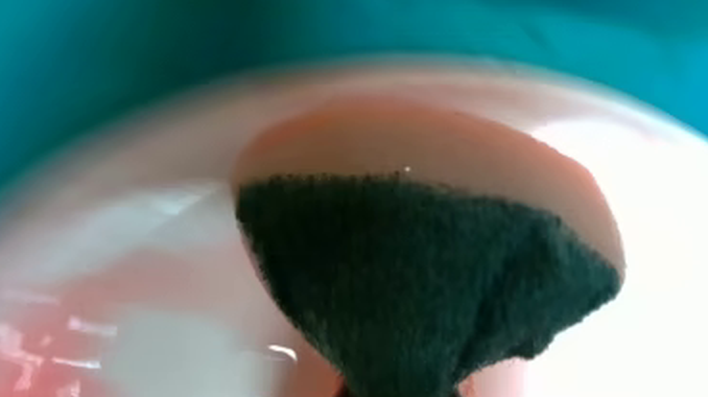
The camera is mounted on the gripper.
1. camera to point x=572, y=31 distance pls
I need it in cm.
Approx. 10.9 centimeters
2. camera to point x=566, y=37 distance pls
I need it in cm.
Approx. 10.9 centimeters
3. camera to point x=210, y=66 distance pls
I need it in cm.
Approx. 10.9 centimeters
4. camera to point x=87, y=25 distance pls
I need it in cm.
Approx. 10.6 centimeters
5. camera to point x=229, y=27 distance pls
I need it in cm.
Approx. 10.7 centimeters
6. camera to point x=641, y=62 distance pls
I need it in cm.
Approx. 11.2 centimeters
